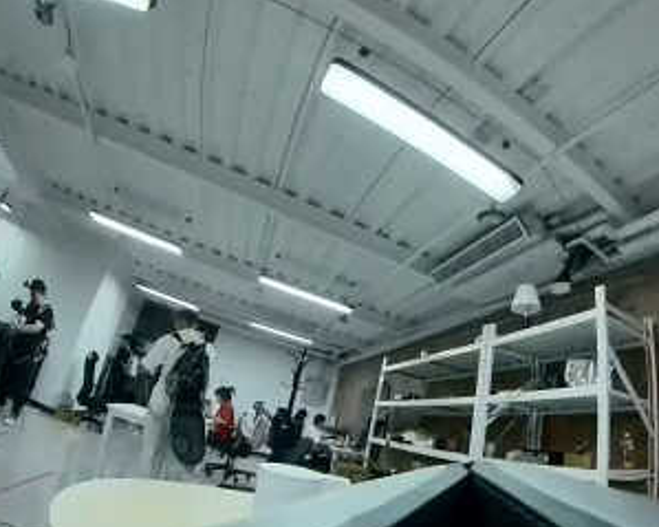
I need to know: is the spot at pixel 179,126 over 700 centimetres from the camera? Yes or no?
no

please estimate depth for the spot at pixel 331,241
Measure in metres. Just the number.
3.768

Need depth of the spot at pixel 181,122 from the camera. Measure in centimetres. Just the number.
282.2

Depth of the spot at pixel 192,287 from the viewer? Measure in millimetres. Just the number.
5998

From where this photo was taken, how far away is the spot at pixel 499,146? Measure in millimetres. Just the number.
1933

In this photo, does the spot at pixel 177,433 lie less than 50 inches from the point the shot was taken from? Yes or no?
no

